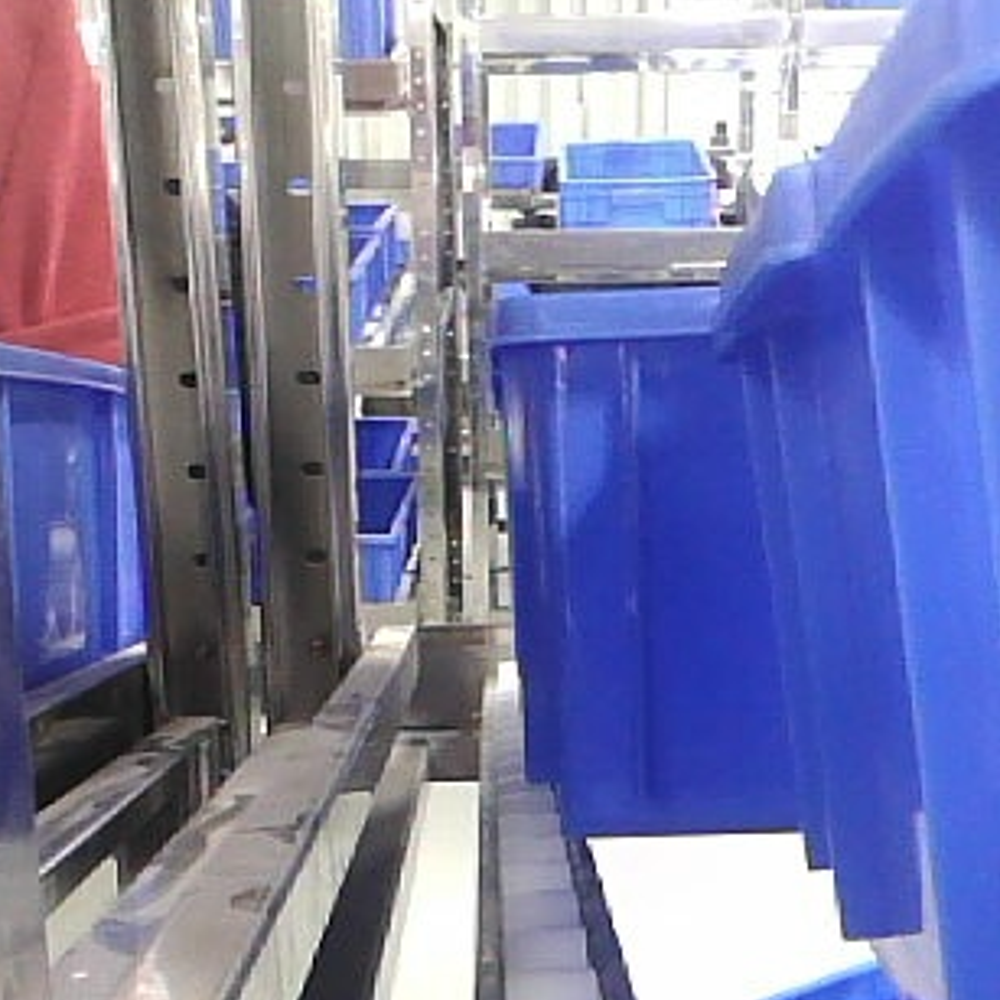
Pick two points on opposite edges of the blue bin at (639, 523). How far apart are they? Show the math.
Actual size ≈ 18.5 cm
Edges: (619, 290), (667, 831)
Apparent size = √((667 - 619)² + (831 - 290)²) = 543 px
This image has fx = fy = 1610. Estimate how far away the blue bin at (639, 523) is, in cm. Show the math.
Depth = focal length × actual size / apparent size = 1610 × 18.5 / 543 = 54.9 cm
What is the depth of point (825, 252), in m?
0.27
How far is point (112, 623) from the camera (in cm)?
81.9
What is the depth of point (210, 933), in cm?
37.2
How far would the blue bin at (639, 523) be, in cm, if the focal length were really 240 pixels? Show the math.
Depth = focal length × actual size / apparent size = 240 × 18.5 / 543 = 8.2 cm
